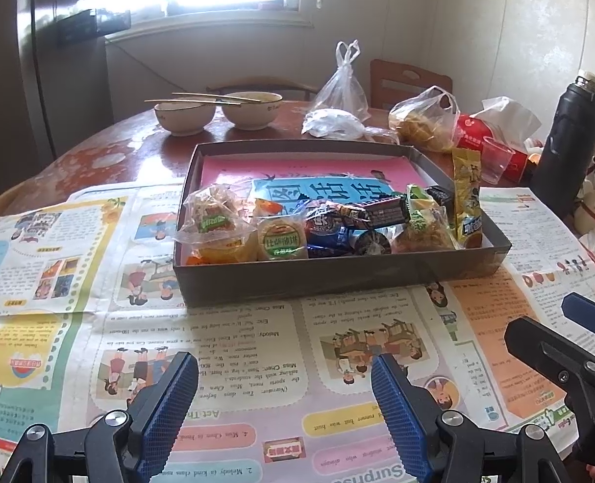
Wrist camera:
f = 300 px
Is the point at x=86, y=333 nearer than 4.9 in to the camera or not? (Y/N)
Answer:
N.
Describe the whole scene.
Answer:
A table partly covered with printed newspaper sheets holds a shallow dark box of wrapped snacks. Behind it are two bowls with chopsticks, some plastic bags, a red tissue box and a black bottle, with a window in the background. Dark gripper fingers with blue pads reach in from the bottom and right edges.
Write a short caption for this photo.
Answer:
An open box of packaged snacks sits on a newspaper-covered table in front of robot grippers.
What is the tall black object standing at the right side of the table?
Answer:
It is a black bottle, which looks like a drink flask.
